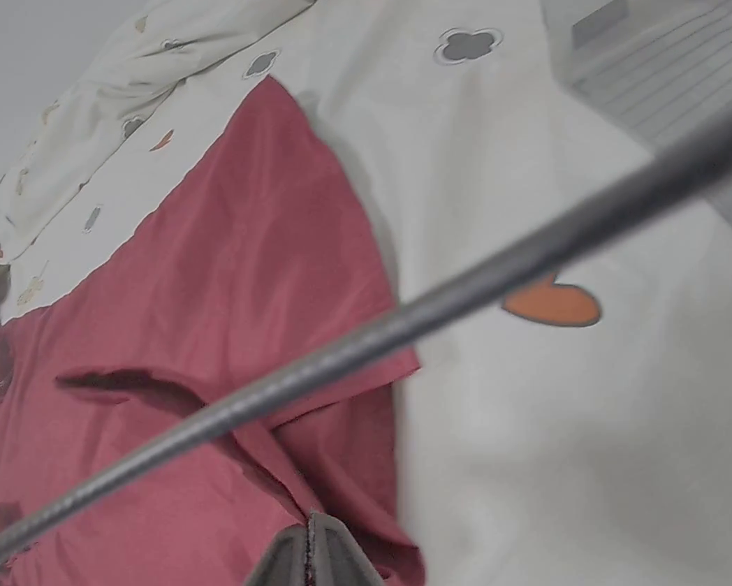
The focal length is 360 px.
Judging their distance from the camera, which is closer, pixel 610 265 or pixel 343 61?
pixel 610 265

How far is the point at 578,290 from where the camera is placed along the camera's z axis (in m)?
0.134

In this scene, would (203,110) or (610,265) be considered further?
(203,110)

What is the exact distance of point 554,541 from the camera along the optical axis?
0.329ft

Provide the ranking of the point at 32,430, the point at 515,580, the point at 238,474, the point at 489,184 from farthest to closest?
the point at 32,430 → the point at 489,184 → the point at 238,474 → the point at 515,580

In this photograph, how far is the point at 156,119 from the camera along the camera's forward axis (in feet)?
1.354

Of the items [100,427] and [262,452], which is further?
[100,427]

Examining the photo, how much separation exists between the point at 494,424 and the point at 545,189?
106mm

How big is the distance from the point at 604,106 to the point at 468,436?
0.177m

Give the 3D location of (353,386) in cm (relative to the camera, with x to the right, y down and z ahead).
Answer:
(-0.4, 3.5, 13.3)

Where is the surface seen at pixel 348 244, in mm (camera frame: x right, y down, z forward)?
(-8, -22, 169)

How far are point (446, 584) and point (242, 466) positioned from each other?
0.092 meters

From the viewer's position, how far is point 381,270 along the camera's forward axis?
16.1 centimetres

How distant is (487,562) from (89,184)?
0.635 metres

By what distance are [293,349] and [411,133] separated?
0.139m

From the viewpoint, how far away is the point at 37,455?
230 mm

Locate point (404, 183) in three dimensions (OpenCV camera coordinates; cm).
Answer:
(2.1, -5.7, 18.9)

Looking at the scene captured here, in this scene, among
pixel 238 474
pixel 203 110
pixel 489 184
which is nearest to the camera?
pixel 238 474

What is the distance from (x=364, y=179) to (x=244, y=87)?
22.1 cm

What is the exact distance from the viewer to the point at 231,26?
0.346 meters

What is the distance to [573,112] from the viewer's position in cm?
17.1

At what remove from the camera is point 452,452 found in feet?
0.413

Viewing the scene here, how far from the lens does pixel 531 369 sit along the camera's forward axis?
129mm
